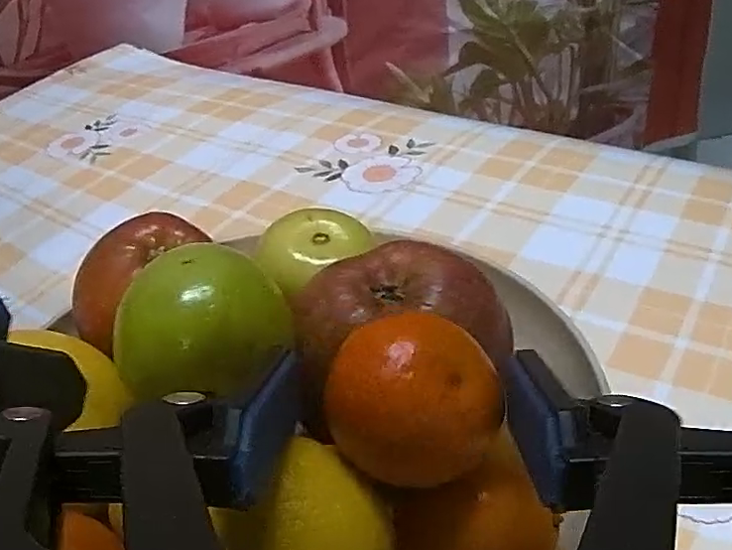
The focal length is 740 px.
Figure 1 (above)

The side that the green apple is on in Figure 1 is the left.
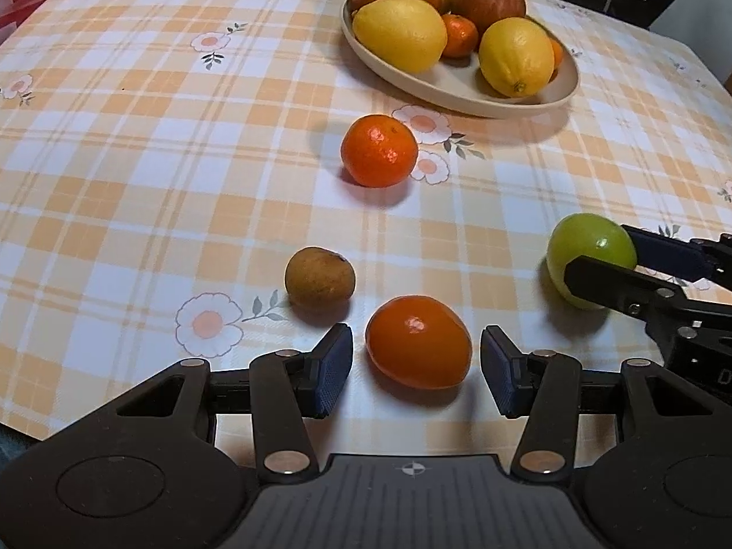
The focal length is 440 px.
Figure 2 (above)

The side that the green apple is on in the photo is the right.
